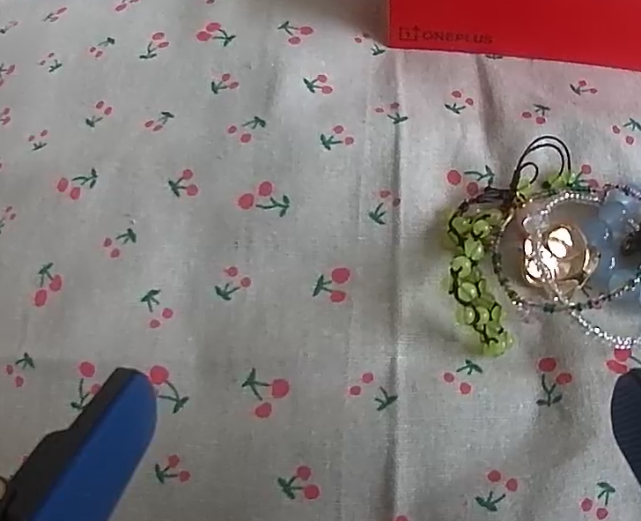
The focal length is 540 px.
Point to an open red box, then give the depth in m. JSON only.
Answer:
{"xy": [578, 18], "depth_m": 0.188}

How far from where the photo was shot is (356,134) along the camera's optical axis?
20.0 centimetres

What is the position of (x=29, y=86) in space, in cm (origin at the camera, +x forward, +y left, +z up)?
(23.0, 14.5, 8.1)

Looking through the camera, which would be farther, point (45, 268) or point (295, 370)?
point (45, 268)

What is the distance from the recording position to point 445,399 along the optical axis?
159mm

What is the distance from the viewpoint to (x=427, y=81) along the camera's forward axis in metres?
0.213

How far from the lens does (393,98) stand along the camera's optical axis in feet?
0.681

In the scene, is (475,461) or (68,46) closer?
(475,461)

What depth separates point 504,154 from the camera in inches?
7.74

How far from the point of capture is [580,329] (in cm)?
16.5

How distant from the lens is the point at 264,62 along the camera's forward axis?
215 mm

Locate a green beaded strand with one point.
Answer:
[478,288]

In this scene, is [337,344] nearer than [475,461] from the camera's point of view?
No

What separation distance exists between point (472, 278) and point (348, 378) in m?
0.052

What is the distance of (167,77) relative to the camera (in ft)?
0.715

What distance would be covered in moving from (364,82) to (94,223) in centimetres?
12.1

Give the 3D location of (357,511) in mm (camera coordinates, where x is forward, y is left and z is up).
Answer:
(147, -9, -74)

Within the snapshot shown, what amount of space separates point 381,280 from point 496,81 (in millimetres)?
103

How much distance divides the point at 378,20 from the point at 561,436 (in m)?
0.188
